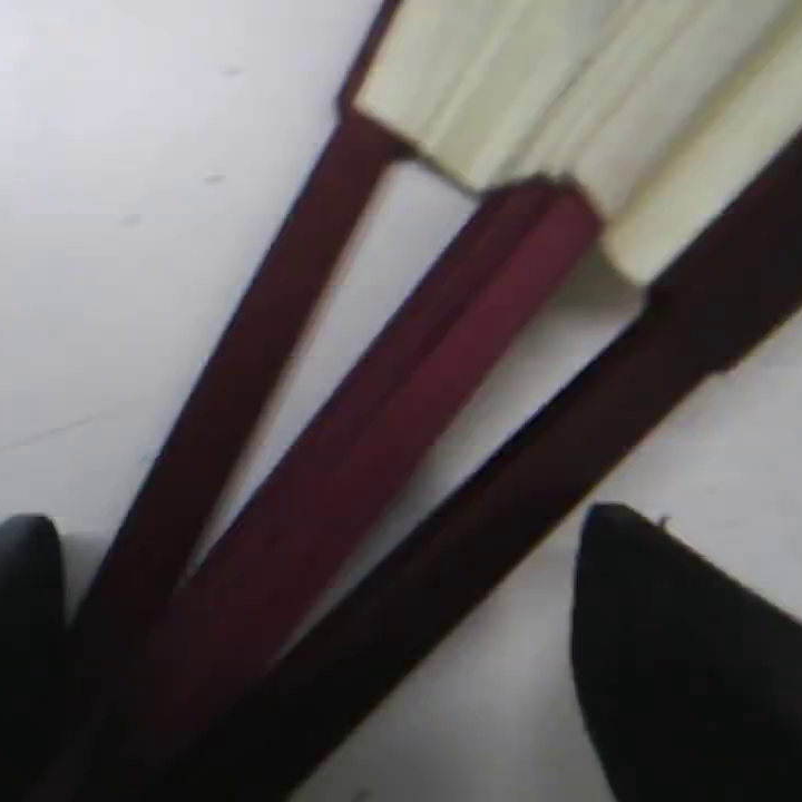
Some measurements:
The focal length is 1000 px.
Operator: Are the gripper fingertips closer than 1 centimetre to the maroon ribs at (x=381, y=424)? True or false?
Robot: false
